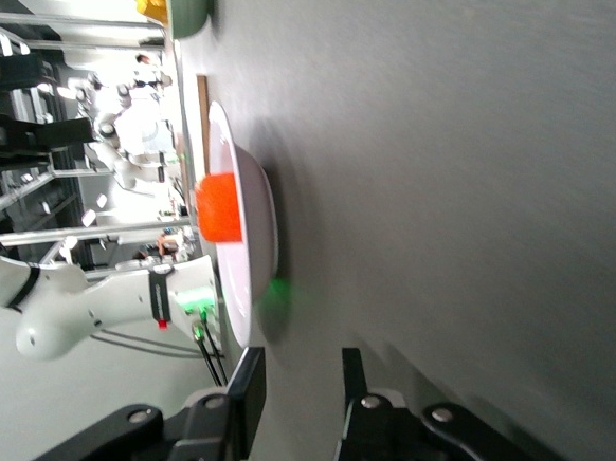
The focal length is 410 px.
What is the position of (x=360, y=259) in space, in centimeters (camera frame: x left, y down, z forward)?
(-2.4, 1.3, 18.8)

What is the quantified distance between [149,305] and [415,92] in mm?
877

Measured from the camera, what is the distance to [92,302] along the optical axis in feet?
2.796

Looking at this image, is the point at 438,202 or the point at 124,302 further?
the point at 124,302

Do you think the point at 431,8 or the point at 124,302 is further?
the point at 124,302

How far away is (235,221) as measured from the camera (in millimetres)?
349

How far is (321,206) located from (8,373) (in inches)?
40.74

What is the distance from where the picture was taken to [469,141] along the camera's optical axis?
11.2 centimetres

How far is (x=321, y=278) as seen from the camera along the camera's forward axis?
9.58 inches

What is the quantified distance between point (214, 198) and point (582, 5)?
0.983 feet

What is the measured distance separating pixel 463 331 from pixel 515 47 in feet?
0.260

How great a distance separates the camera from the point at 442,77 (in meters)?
0.120

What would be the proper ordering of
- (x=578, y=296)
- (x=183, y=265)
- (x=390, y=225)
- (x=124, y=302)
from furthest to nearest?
1. (x=183, y=265)
2. (x=124, y=302)
3. (x=390, y=225)
4. (x=578, y=296)

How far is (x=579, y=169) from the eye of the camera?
0.082 m

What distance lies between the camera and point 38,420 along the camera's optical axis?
86.2 centimetres

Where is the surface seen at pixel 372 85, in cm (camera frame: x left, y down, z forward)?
(-2.5, -5.8, 16.2)

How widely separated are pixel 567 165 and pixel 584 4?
1.22 inches

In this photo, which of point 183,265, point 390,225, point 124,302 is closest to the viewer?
point 390,225

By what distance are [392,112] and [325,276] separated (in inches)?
4.49

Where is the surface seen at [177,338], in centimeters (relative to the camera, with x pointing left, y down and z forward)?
(33.1, 27.5, 104.3)

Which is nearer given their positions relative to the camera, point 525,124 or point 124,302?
point 525,124

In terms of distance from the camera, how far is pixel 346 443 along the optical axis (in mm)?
92

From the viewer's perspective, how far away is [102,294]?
86.7 cm
